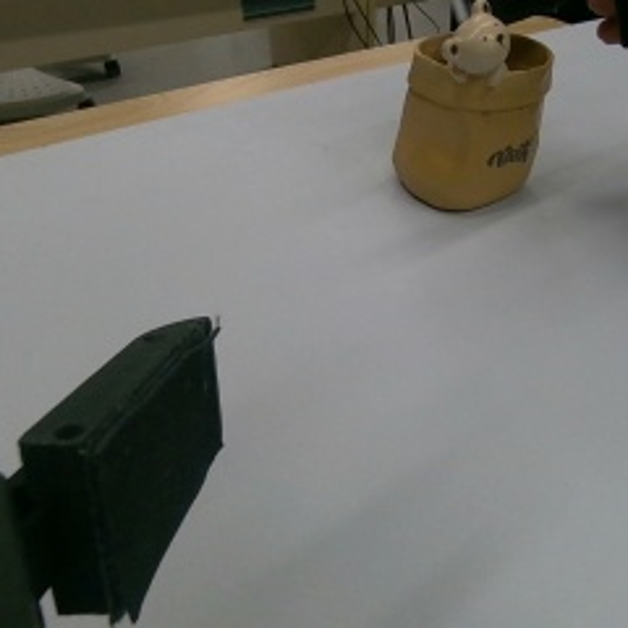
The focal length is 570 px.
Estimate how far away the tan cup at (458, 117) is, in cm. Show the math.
Real span ≈ 7.5 cm
Edges: (403, 106), (536, 133)
Span in the image = sqrt((536 - 403)^2 + (133 - 106)^2) = 136 px
Distance from the camera = focal length * real span / span in the image = 570 * 7.5 / 136 = 31.4 cm
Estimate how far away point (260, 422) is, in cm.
21.4
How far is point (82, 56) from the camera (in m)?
1.30
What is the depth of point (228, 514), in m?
0.19
